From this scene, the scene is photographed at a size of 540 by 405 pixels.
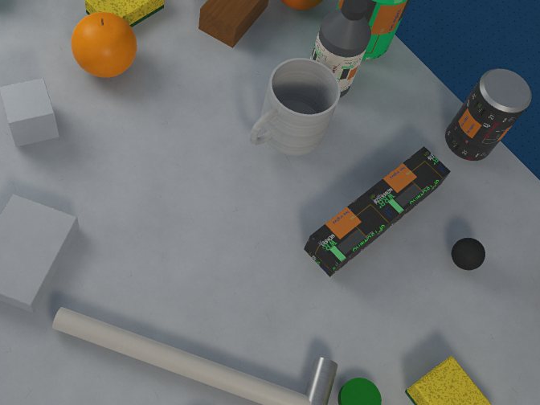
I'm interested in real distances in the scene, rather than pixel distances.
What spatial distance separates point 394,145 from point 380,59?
147 mm

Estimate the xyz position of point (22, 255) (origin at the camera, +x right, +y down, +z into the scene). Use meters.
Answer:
(-0.273, 0.058, 0.770)

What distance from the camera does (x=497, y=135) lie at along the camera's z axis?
89.7 centimetres

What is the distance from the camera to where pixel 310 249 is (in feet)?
2.758

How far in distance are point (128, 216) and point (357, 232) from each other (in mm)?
273

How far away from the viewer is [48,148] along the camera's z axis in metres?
0.866

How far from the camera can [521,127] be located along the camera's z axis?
2.186 m

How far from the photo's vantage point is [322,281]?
83.9 centimetres

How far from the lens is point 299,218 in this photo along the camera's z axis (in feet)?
2.869

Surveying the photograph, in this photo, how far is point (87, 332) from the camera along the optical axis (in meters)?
0.744

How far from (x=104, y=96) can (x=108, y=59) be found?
5.9cm

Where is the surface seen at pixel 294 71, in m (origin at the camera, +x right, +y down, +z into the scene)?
(0.031, -0.167, 0.896)

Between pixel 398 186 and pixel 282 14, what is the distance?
0.329 m

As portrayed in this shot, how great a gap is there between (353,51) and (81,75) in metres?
0.357

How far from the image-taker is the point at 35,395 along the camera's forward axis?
72.9 cm

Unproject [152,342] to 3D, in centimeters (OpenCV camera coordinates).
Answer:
(-12.6, 15.0, 75.0)

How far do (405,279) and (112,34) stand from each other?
47.1 cm

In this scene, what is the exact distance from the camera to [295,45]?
3.291ft
